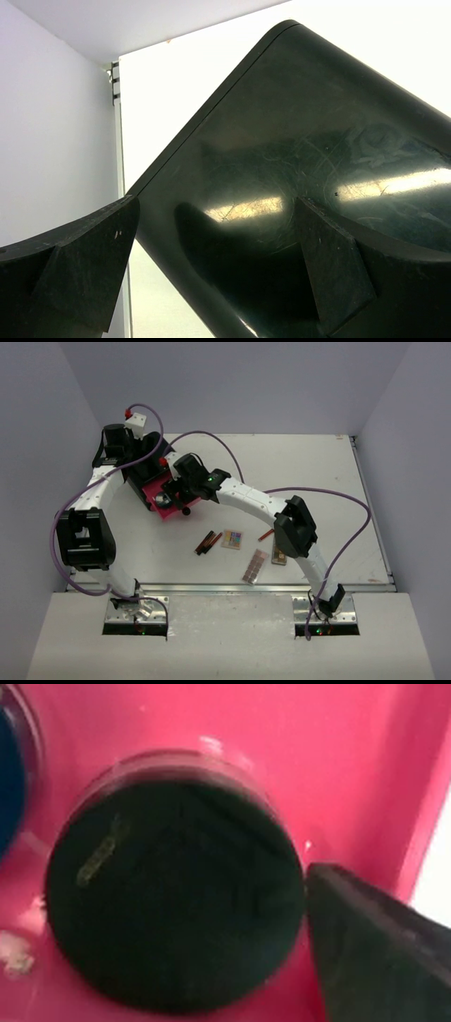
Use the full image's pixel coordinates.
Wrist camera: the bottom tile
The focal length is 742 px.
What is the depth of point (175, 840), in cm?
16.8
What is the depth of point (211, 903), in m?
0.169
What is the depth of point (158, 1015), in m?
0.176
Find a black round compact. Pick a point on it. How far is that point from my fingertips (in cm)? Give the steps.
Where the fingertips would meet: pixel (113, 886), depth ~ 14.9 cm
Black round compact: pixel (172, 887), depth ~ 16.9 cm
Ahead = object depth - fingertip depth = 16.9 - 14.9 = 2.0 cm
Right of the fingertips ~ 1.3 cm
Down from the fingertips ~ 0.4 cm
Straight-line distance = sqrt(ahead**2 + right**2 + down**2) = sqrt(2.0**2 + 1.3**2 + 0.4**2) = 2.4 cm
